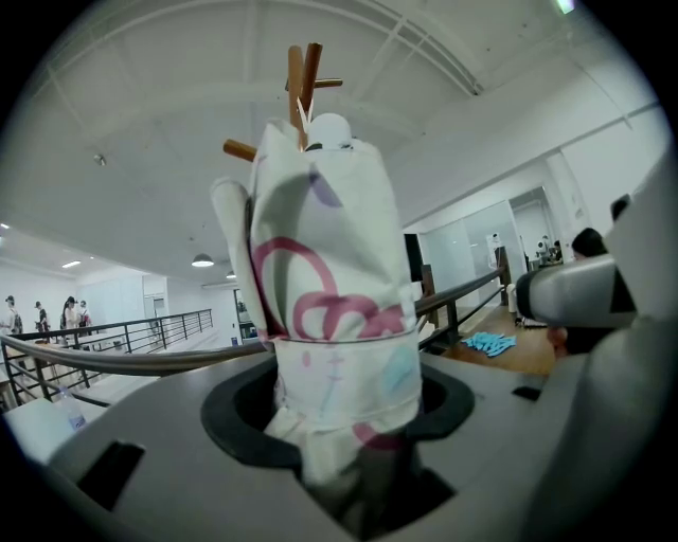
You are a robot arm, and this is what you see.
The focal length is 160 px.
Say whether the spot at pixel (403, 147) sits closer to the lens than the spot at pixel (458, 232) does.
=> yes
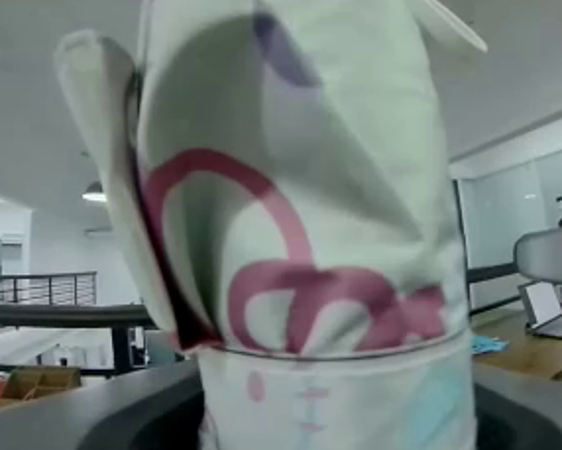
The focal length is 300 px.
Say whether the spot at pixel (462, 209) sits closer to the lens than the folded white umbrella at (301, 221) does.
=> no
